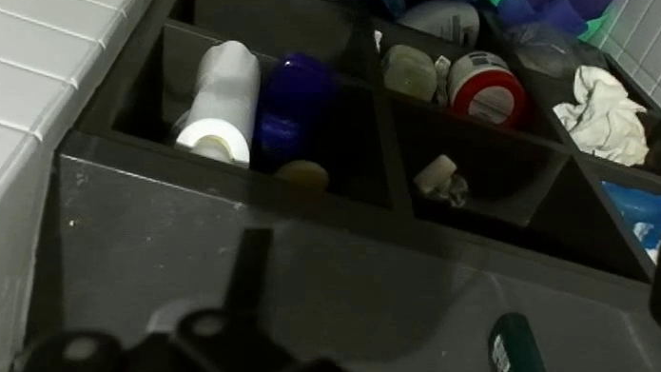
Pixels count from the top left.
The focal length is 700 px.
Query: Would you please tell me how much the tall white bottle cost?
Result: Sorry, the photo can't show its price.
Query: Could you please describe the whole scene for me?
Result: A dark organizer with several compartments sits between white tiled walls, holding bottles, containers and some crumpled white material. A dark green item lies on the grey surface in front of it. The blurry dark shape of a gripper appears at the bottom left.
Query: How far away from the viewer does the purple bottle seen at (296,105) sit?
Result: Roughly 75.6 cm.
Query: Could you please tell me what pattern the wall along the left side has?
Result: A grid of rectangular tiles
